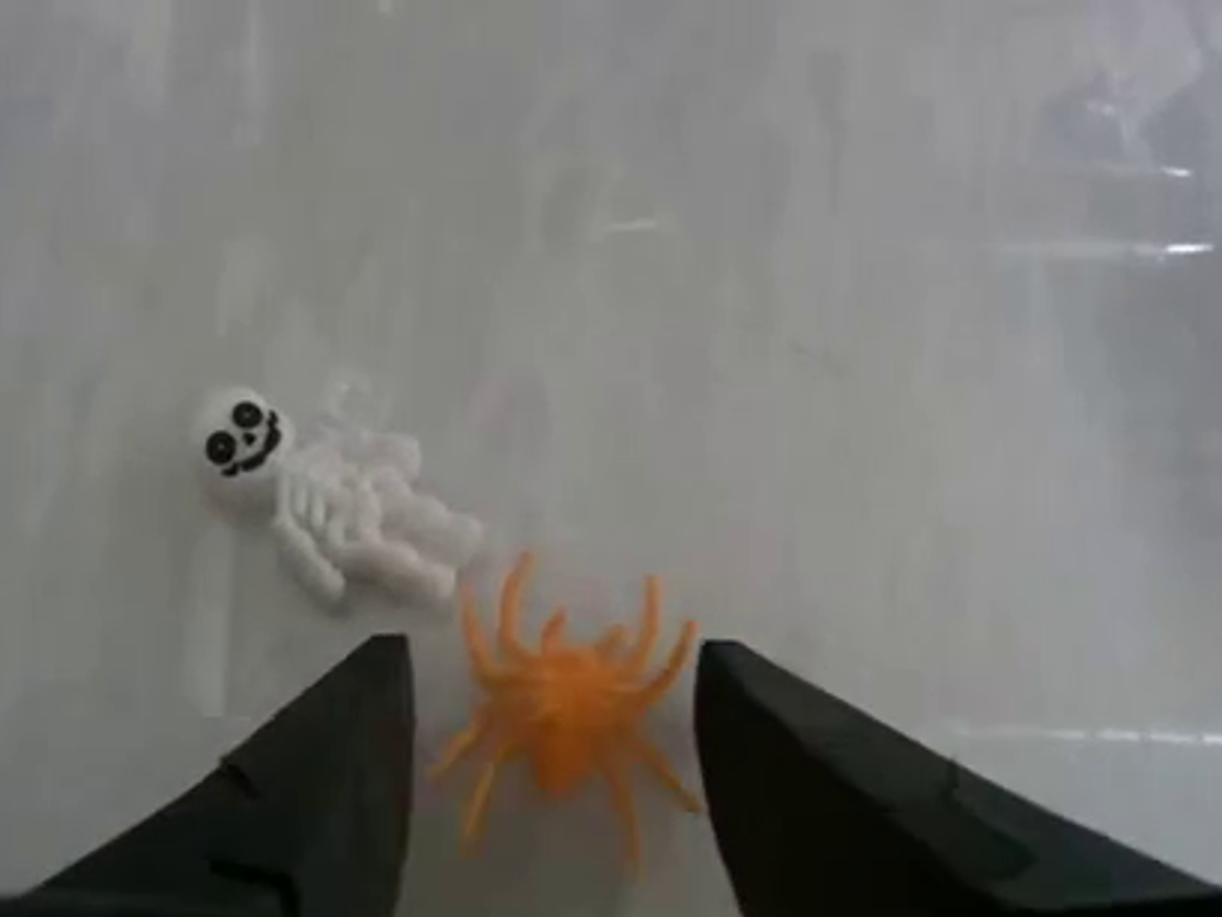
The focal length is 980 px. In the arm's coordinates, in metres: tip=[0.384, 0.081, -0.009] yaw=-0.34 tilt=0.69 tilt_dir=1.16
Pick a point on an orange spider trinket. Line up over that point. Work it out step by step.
Orange spider trinket: at (563, 721)
Spot straight below the gripper: (575, 699)
Gap right in the image: about -0.002 m
Gap up in the image: about -0.002 m
Image right, in the arm's axes = (cos(yaw), sin(yaw)) = (cos(-0.34), sin(-0.34)) = (0.943, -0.333)
Image up, in the arm's axes = (-sin(yaw), cos(yaw)) = (0.333, 0.943)
Move = gap right * image right + gap up * image up = -0.002 * (0.943, -0.333) + (-0.002) * (0.333, 0.943) = (-0.003, -0.001) m
New position = tip + move = (0.384, 0.081) + (-0.003, -0.001) = (0.381, 0.080) m
Distance to move = sqrt((-0.003)^2 + (-0.001)^2) = 0.003 m
Lined up already (within 0.02 m)? 0.003 < 0.02, so yes
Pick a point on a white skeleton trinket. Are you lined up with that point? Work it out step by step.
White skeleton trinket: at (333, 500)
Spot straight below the gripper: (575, 699)
Gap right in the image: about -0.028 m
Gap up in the image: about 0.022 m
Image right, in the arm's axes = (cos(yaw), sin(yaw)) = (cos(-0.34), sin(-0.34)) = (0.943, -0.333)
Image up, in the arm's axes = (-sin(yaw), cos(yaw)) = (0.333, 0.943)
Move = gap right * image right + gap up * image up = -0.028 * (0.943, -0.333) + 0.022 * (0.333, 0.943) = (-0.019, 0.030) m
New position = tip + move = (0.384, 0.081) + (-0.019, 0.030) = (0.365, 0.111) m
Distance to move = sqrt((-0.019)^2 + 0.030^2) = 0.036 m
Lined up (within 0.02 m)? 0.036 >= 0.02, so no
